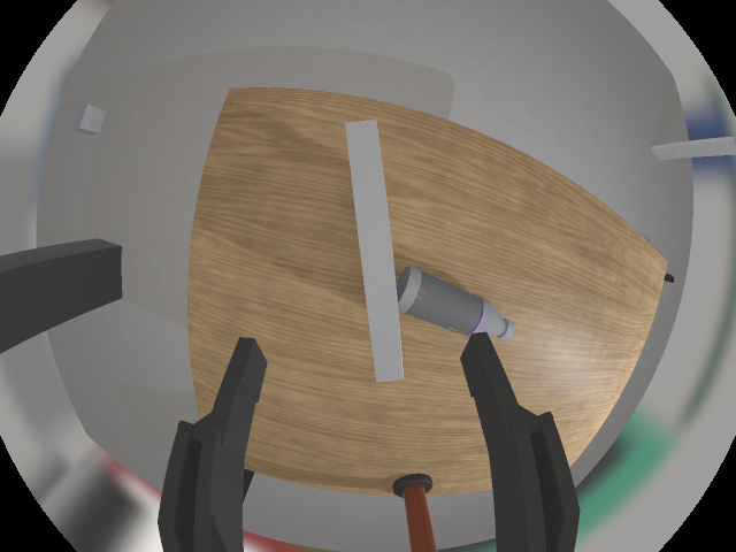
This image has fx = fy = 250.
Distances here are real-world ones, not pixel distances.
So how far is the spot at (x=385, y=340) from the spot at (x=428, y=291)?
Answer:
~12.6 centimeters
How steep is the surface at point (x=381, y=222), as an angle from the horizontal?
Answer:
~0 degrees
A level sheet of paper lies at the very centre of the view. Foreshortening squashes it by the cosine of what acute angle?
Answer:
~11 degrees
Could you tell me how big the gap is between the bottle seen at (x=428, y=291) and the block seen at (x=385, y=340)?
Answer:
~0.6 centimeters
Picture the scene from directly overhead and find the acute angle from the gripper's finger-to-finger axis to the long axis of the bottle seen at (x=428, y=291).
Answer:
~23 degrees
